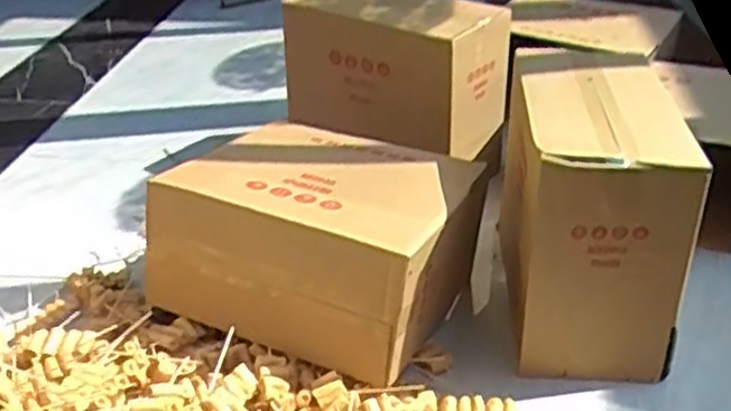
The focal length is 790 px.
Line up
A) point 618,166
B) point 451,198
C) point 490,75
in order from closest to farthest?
point 618,166
point 451,198
point 490,75

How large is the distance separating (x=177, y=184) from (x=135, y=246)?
1.349 ft

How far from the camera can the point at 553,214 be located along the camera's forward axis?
0.957 meters

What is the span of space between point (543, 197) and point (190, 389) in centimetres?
48.4

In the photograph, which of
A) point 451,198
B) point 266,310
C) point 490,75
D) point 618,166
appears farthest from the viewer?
point 490,75

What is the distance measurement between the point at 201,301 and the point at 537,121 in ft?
1.810

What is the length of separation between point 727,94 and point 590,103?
56.3 cm

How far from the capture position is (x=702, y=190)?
0.916 metres

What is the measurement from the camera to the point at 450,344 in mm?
1146

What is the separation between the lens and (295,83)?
1563 millimetres

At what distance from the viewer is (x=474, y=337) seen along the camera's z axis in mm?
1214

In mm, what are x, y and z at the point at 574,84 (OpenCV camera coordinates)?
(284, -165, 1074)

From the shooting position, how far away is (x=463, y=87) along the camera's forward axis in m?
1.417

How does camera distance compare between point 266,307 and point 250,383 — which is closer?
point 250,383

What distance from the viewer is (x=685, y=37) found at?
1.881 meters

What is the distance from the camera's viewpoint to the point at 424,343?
110.0 cm

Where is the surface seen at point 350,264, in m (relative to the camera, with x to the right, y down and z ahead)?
(-0.022, 0.088, 1.169)

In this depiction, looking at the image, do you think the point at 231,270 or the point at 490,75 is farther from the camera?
the point at 490,75

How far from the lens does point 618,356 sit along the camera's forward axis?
1.032 metres

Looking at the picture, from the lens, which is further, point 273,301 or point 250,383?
point 273,301

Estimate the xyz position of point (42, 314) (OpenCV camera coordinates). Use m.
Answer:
(-0.484, 0.163, 1.183)

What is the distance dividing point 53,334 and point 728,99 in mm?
1203
